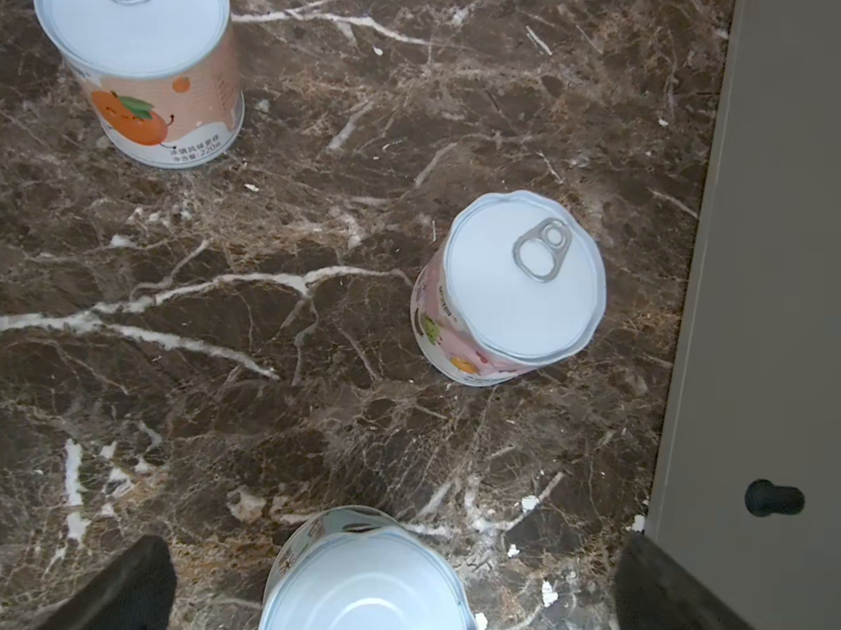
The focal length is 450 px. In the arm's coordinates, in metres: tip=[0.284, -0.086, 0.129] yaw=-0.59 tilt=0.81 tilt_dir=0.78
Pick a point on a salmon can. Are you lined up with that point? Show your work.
Salmon can: pixel (511, 286)
Going straight down, the gripper lands at: (352, 531)
Gap right in the image ≈ 0.066 m
Gap up in the image ≈ 0.087 m
Image right, in the arm's axes = (cos(yaw), sin(yaw)) = (cos(-0.59), sin(-0.59)) = (0.831, -0.556)
Image up, in the arm's axes = (-sin(yaw), cos(yaw)) = (0.556, 0.831)
Move = gap right × image right + gap up × image up = 0.066 × (0.831, -0.556) + 0.087 × (0.556, 0.831) = (0.103, 0.036) m
Goal = tip + move = (0.284, -0.086) + (0.103, 0.036) = (0.387, -0.050) m
Length of the move = √(0.103² + 0.036²) = 0.109 m
Lined up (within 0.02 m)? 0.109 ≥ 0.02, so no
